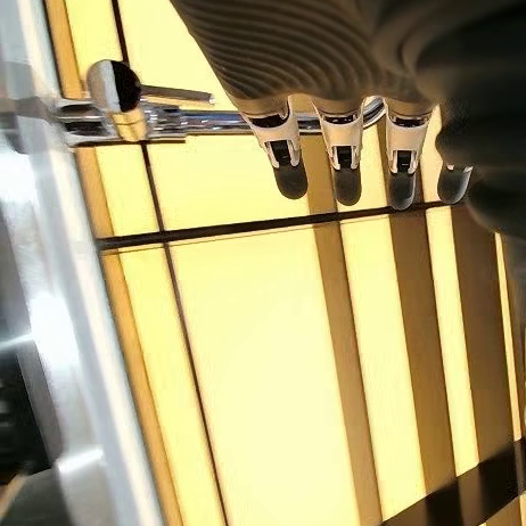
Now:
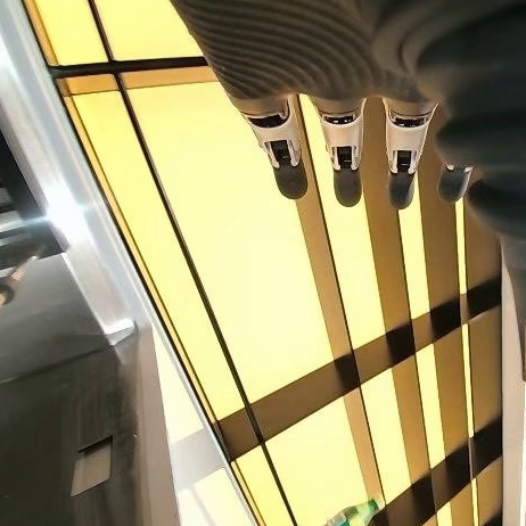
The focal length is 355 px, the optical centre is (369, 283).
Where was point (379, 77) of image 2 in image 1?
on the gripper
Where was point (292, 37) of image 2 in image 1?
on the gripper
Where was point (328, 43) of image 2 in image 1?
on the gripper
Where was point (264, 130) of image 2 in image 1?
on the gripper
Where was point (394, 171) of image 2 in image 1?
on the gripper
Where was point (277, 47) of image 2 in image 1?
on the gripper
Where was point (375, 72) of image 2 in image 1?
on the gripper
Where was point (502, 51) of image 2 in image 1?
on the gripper
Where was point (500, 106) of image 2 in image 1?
on the gripper
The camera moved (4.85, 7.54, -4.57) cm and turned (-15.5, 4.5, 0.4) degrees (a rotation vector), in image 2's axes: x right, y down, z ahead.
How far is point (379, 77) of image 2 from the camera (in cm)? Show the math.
Same point in image 1: it moves with the camera, so can't triangulate
Estimated depth ~ 7.2 cm
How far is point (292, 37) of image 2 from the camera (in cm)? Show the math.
Same point in image 1: it moves with the camera, so can't triangulate
Estimated depth ~ 6.4 cm
